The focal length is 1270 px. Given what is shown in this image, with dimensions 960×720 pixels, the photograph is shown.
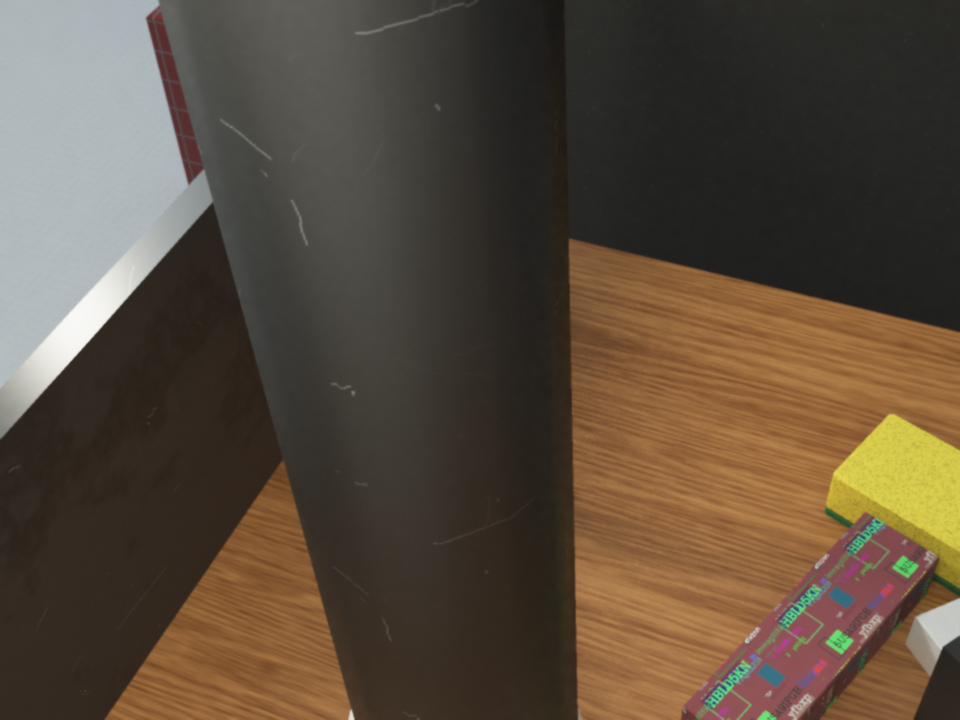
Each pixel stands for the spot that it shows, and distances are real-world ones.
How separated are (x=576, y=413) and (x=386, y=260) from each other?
606 millimetres

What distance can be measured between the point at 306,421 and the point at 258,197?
0.235 feet

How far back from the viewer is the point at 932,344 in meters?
0.898

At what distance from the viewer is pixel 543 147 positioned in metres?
0.273

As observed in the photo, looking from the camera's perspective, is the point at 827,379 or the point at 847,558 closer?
the point at 847,558

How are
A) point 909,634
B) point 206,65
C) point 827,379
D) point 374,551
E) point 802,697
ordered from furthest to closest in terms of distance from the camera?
point 827,379
point 909,634
point 802,697
point 374,551
point 206,65

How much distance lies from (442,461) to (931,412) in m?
0.621

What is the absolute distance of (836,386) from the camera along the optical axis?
87.4cm

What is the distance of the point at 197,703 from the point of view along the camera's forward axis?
0.722 meters

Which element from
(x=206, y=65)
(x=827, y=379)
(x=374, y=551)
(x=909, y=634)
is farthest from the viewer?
(x=827, y=379)

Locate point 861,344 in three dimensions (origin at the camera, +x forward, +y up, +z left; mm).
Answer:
(901, 11, -270)

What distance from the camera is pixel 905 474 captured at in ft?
2.518

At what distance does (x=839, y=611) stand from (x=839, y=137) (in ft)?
1.781

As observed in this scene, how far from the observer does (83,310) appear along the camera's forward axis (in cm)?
62.6

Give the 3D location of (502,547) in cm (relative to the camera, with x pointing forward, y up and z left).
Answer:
(35.0, -5.2, -0.6)

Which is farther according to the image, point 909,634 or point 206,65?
point 909,634

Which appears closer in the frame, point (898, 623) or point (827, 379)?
point (898, 623)

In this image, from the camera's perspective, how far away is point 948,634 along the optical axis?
2.298ft

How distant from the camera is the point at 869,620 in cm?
69.9

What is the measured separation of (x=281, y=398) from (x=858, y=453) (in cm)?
54.0

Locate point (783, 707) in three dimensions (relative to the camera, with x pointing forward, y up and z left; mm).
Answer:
(665, -181, -158)

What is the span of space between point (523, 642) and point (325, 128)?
200 millimetres

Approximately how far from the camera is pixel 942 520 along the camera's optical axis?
743 mm
